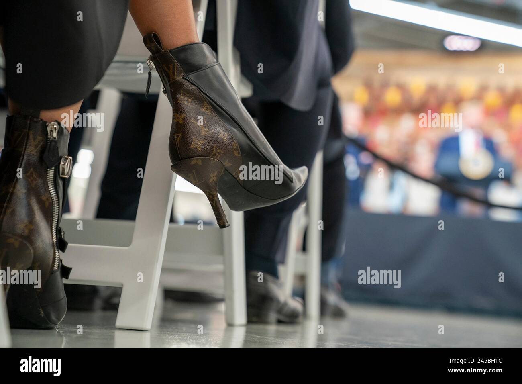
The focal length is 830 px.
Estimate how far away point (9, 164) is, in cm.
98.7
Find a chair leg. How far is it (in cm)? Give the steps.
Pixel: (315, 240)
Edges: (311, 318), (319, 152)
Span in pixels = √((319 - 311)² + (318 - 152)²) = 166 px
Physical span ≈ 36.5 cm
Distance from the camera = focal length × physical span / span in pixels = 830 × 36.5 / 166 = 182.5 cm
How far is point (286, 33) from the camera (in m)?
1.277
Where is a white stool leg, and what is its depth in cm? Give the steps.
Pixel: (149, 229)
Edges: (135, 327), (168, 101)
Span in pixels = √((168 - 135)² + (327 - 101)²) = 228 px
Physical span ≈ 31.6 cm
Distance from the camera = focal length × physical span / span in pixels = 830 × 31.6 / 228 = 115.0 cm
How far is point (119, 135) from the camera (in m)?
1.616
